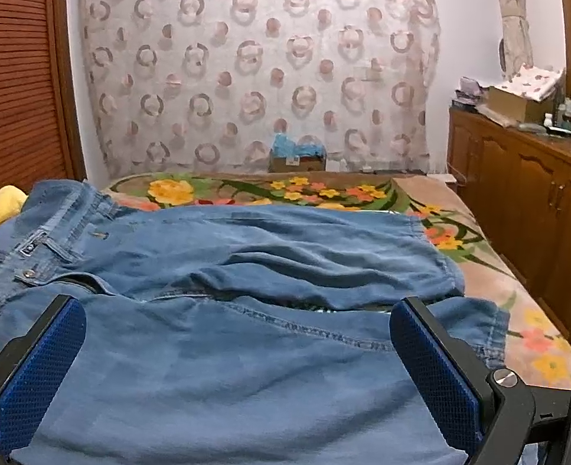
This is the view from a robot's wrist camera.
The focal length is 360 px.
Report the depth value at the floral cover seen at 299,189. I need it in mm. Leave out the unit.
1354
